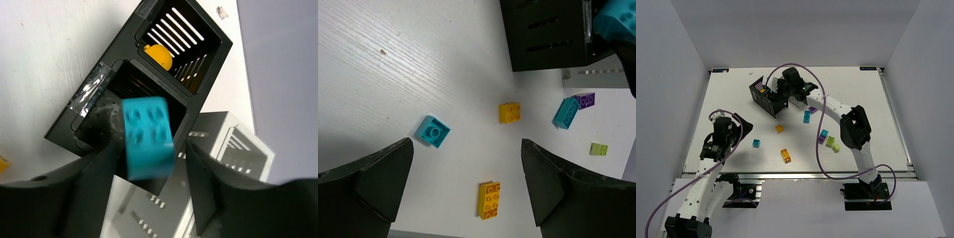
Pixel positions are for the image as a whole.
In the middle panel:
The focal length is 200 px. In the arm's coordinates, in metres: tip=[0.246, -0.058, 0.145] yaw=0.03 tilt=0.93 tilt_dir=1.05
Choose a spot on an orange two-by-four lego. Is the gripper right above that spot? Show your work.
Orange two-by-four lego: pixel (489, 200)
Spot straight below the gripper: (411, 122)
Gap right in the image ≈ 0.120 m
Gap up in the image ≈ -0.142 m
Image right, in the arm's axes = (cos(yaw), sin(yaw)) = (cos(0.03), sin(0.03)) = (1.000, 0.030)
Image up, in the arm's axes = (-sin(yaw), cos(yaw)) = (-0.030, 1.000)
Move = gap right * image right + gap up * image up = 0.120 * (1.000, 0.030) + (-0.142) * (-0.030, 1.000) = (0.124, -0.138) m
Goal = tip + move = (0.246, -0.058) + (0.124, -0.138) = (0.370, -0.196) m
Length of the move = sqrt(0.124^2 + (-0.138)^2) = 0.186 m
Lined up (within 0.02 m)? 0.186 >= 0.02, so no
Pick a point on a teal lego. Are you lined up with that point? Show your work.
Teal lego: pixel (432, 132)
Spot straight below the gripper: (411, 122)
Gap right in the image ≈ 0.024 m
Gap up in the image ≈ -0.014 m
Image right, in the arm's axes = (cos(yaw), sin(yaw)) = (cos(0.03), sin(0.03)) = (1.000, 0.030)
Image up, in the arm's axes = (-sin(yaw), cos(yaw)) = (-0.030, 1.000)
Move = gap right * image right + gap up * image up = 0.024 * (1.000, 0.030) + (-0.014) * (-0.030, 1.000) = (0.024, -0.013) m
Goal = tip + move = (0.246, -0.058) + (0.024, -0.013) = (0.270, -0.071) m
Length of the move = sqrt(0.024^2 + (-0.013)^2) = 0.027 m
Lined up (within 0.02 m)? 0.027 >= 0.02, so no
